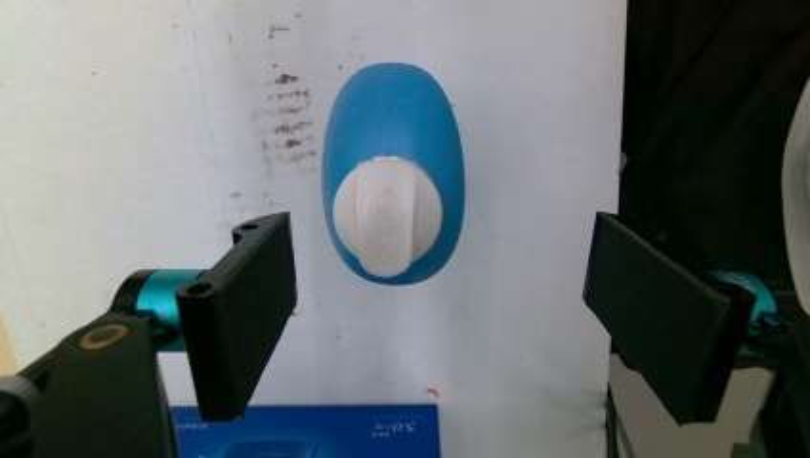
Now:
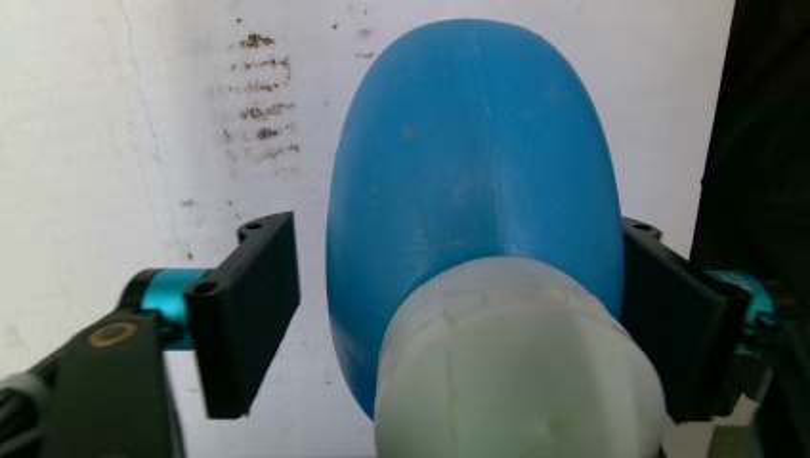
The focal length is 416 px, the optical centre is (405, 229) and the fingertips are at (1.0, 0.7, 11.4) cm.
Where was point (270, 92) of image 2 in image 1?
[295, 114]
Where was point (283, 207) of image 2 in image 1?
[304, 196]
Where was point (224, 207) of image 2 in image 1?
[261, 197]
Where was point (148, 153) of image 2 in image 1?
[209, 159]
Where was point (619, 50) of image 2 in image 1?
[544, 77]
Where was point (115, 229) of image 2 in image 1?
[183, 215]
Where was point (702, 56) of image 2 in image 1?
[605, 79]
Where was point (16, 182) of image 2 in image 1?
[117, 182]
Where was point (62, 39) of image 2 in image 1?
[156, 82]
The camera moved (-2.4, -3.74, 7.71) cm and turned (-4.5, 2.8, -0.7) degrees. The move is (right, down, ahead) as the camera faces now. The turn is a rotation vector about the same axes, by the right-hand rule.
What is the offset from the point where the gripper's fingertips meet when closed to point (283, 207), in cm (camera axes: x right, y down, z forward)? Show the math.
Match in image 1: (304, 196)
Lens distortion: small
Corrected for the turn = (304, 196) rotated by (4.5, -2.8, 0.7) degrees = (282, 161)
Shift in y = 161 - 207 = -46 px
Pixels from centre = 161 - 229 = -68 px
Depth = (focal length * move down - pixels from centre * move ahead) / shift = (416 * (-3.74) - (-68) * 7.71) / (-46) = (-1555.84 - (-524.28)) / (-46) = -1031.56 / (-46) = 22.4 cm
Right of the camera = (x - centre x) * depth / focal length = (283 - 405) * 22.4 / 416 = -6.6 cm
Down from the camera = (y - centre y) * depth / focal length = (207 - 229) * 22.4 / 416 = -1.2 cm
Offset = (right, down, depth) - fingertips = (-6.6, -1.2, 22.4) - (1.0, 0.7, 11.4) = (-7.6, -1.9, 11.0) cm
Would closing now pinch that exact spot? no
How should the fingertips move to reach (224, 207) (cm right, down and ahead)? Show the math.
Match in image 1: (261, 197)
Lens distortion: small
Corrected for the turn = (261, 197) rotated by (4.5, -2.8, 0.7) degrees = (237, 161)
Shift in y = 161 - 207 = -46 px
Pixels from centre = 161 - 229 = -68 px
Depth = (focal length * move down - pixels from centre * move ahead) / shift = (416 * (-3.74) - (-68) * 7.71) / (-46) = (-1555.84 - (-524.28)) / (-46) = -1031.56 / (-46) = 22.4 cm
Right of the camera = (x - centre x) * depth / focal length = (224 - 405) * 22.4 / 416 = -9.7 cm
Down from the camera = (y - centre y) * depth / focal length = (207 - 229) * 22.4 / 416 = -1.2 cm
Offset = (right, down, depth) - fingertips = (-9.7, -1.2, 22.4) - (1.0, 0.7, 11.4) = (-10.7, -1.9, 11.0) cm
Would closing now pinch that exact spot? no
